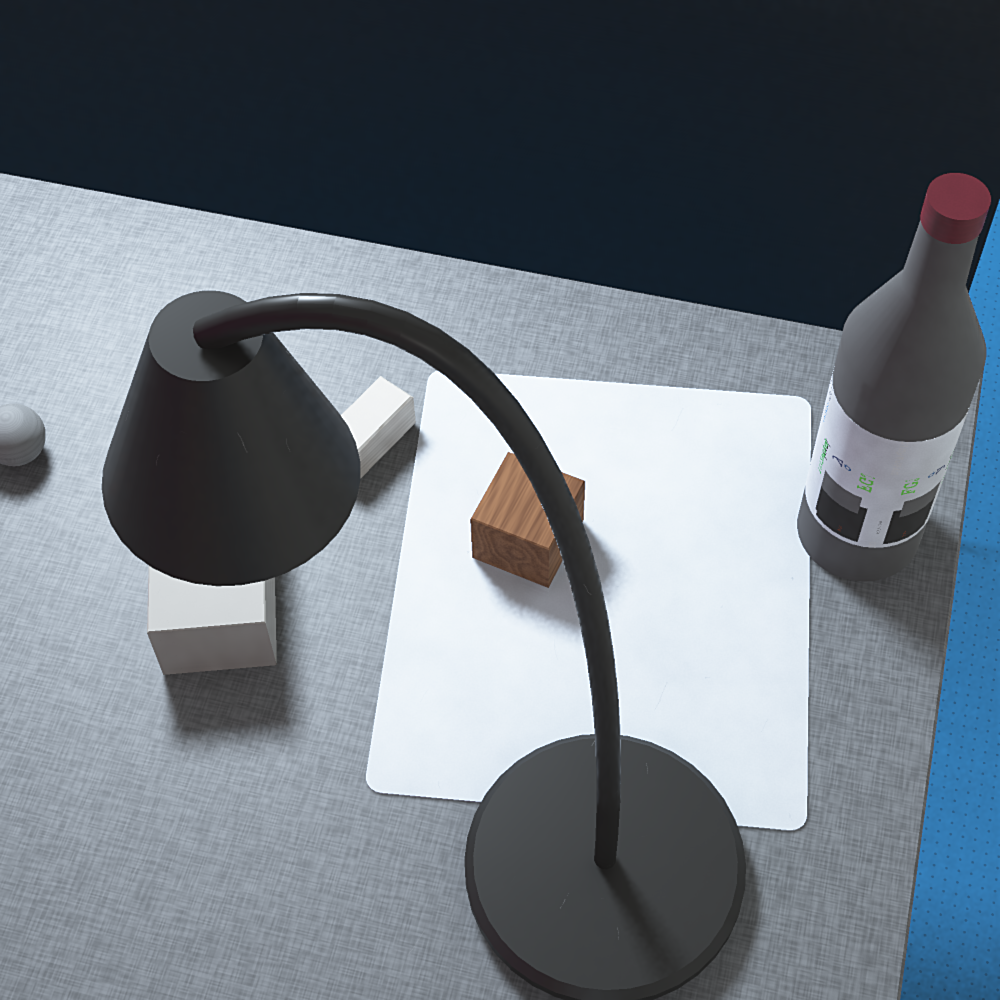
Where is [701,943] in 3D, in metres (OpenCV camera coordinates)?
(0.107, 0.235, 0.926)

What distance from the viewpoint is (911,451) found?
94.5 centimetres

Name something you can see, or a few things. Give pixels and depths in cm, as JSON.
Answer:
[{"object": "block", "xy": [379, 420], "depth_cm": 109.8}, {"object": "bottle", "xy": [898, 397], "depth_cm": 90.8}]

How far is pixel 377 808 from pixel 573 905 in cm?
12.8

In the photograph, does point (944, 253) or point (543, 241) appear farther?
point (543, 241)

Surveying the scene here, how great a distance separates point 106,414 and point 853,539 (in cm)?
48.5

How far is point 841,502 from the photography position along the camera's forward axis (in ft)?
3.298

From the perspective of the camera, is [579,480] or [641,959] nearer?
[641,959]

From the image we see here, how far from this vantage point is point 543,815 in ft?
3.170

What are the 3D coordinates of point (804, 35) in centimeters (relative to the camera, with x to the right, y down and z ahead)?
(22.5, -34.4, 129.4)

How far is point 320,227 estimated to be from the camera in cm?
162.4

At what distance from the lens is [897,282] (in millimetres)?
889

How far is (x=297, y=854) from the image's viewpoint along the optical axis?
0.976m

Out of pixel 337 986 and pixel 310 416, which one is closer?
pixel 310 416

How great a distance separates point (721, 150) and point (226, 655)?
637 mm

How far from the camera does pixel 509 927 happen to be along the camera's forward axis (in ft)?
3.059

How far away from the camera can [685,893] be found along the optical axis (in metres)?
0.941

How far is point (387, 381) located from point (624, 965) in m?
0.399
